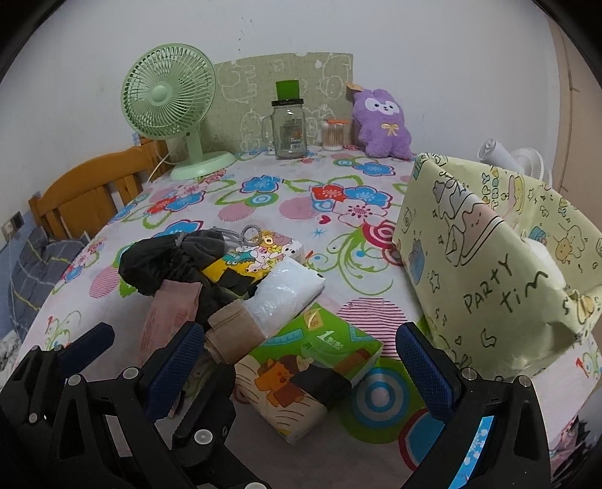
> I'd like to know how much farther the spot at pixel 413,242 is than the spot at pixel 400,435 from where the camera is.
~7.1 centimeters
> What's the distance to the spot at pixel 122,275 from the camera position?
~13.8 centimeters
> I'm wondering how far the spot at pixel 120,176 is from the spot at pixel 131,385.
~79.6 centimeters
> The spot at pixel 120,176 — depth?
~56.0 centimeters
